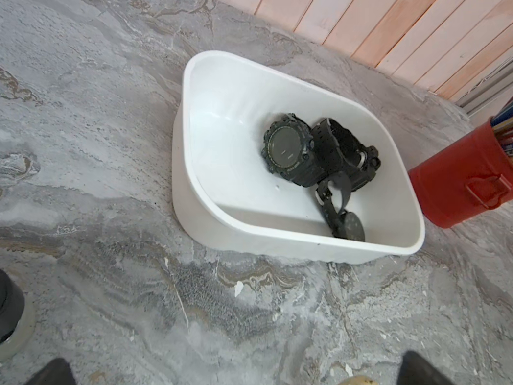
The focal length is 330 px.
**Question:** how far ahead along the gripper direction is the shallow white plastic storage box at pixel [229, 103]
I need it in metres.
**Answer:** 0.262 metres

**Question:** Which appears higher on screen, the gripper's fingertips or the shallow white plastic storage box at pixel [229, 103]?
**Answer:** the shallow white plastic storage box at pixel [229, 103]

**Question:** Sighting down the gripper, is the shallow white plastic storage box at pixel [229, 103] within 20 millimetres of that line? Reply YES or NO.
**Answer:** YES

